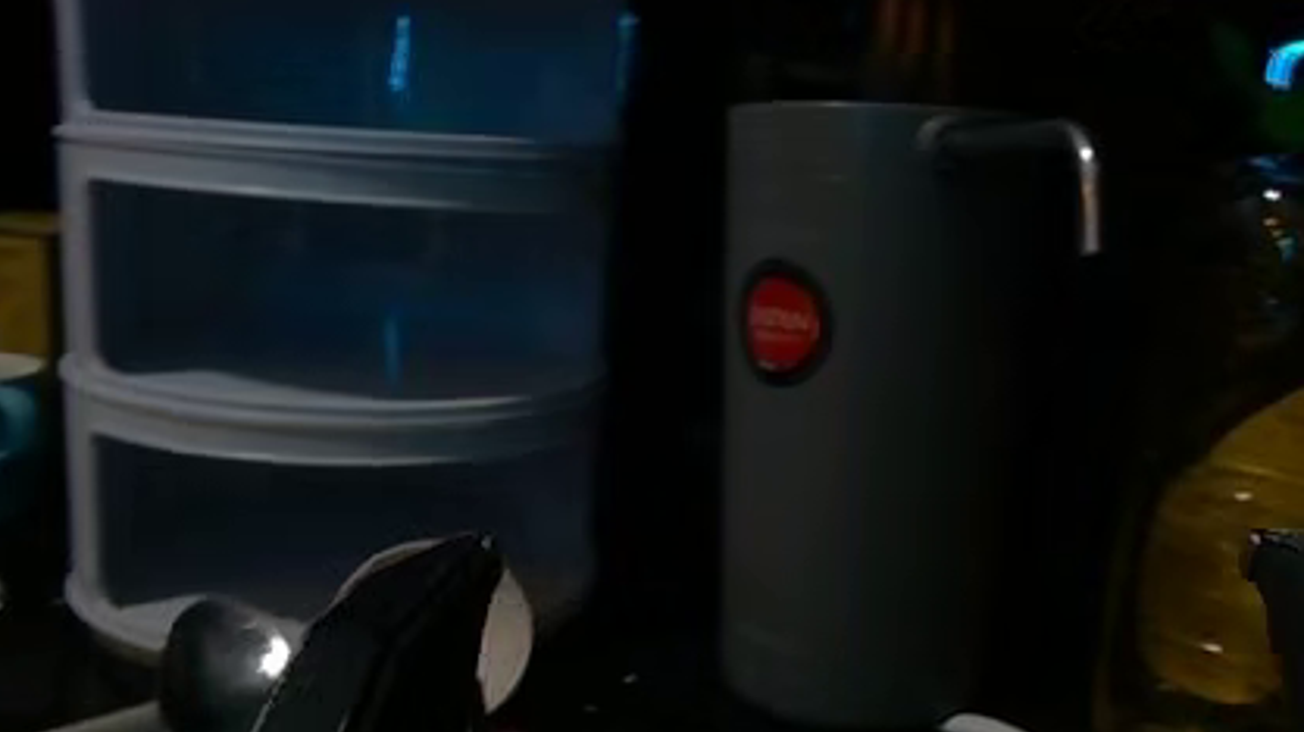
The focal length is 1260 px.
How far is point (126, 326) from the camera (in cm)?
50.1
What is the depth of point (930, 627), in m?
0.491
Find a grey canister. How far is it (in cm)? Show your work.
Pixel: (852, 408)
Edges: (900, 728), (915, 109)
Span in pixels = sqrt((915 - 900)^2 + (728 - 109)^2) = 619 px
True span ≈ 23.8 cm
Distance = focal length * true span / span in pixels = 1260 * 23.8 / 619 = 48.4 cm
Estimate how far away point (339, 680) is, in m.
0.079
